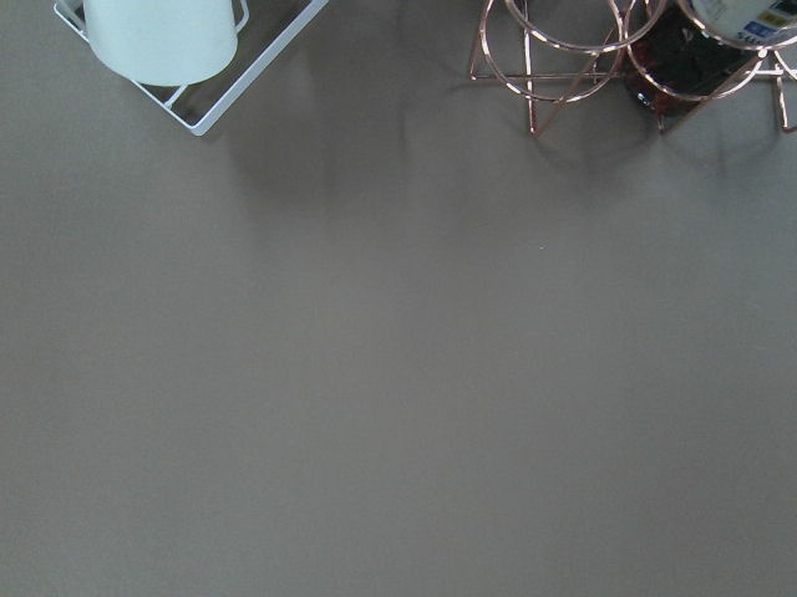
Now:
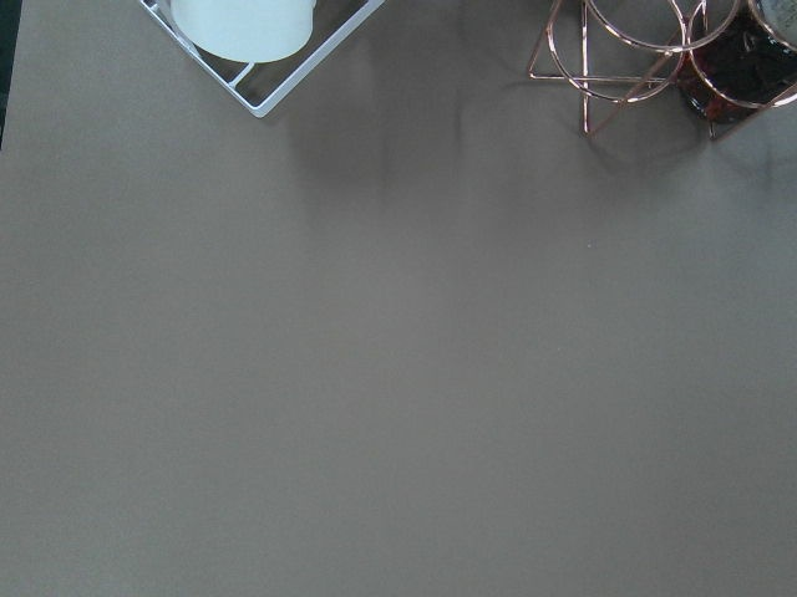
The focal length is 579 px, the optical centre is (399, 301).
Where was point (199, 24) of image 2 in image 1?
[115, 50]
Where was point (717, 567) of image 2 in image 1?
[685, 566]
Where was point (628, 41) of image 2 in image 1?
[556, 45]
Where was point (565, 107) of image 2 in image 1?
[510, 107]
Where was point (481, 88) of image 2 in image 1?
[423, 93]
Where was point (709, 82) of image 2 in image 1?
[649, 77]
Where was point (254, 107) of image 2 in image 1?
[192, 126]
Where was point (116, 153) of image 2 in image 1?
[55, 181]
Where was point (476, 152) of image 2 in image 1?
[421, 159]
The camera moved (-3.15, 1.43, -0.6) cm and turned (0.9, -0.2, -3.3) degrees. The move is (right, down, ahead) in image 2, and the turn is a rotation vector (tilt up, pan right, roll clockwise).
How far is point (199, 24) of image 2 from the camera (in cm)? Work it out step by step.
Match in image 1: (115, 50)
Lens distortion: small
With the camera's turn undone = (115, 50) rotated by (-0.9, 0.2, 3.3) degrees = (134, 45)
Parallax in x = 134 - 199 = -65 px
Pixels from centre = 134 - 399 = -265 px
Depth = (focal length · move right - pixels from centre · move ahead) / parallax = (579 · (-3.15) - (-265) · (-0.6)) / (-65) = (-1823.85 - 159) / (-65) = -1982.85 / (-65) = 30.5 cm
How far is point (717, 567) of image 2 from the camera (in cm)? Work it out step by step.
Match in image 1: (685, 566)
Lens distortion: small
With the camera's turn undone = (685, 566) rotated by (-0.9, 0.2, 3.3) degrees = (674, 594)
Parallax in x = 674 - 717 = -43 px
Pixels from centre = 674 - 399 = 275 px
Depth = (focal length · move right - pixels from centre · move ahead) / parallax = (579 · (-3.15) - 275 · (-0.6)) / (-43) = (-1823.85 - (-165)) / (-43) = -1658.85 / (-43) = 38.6 cm
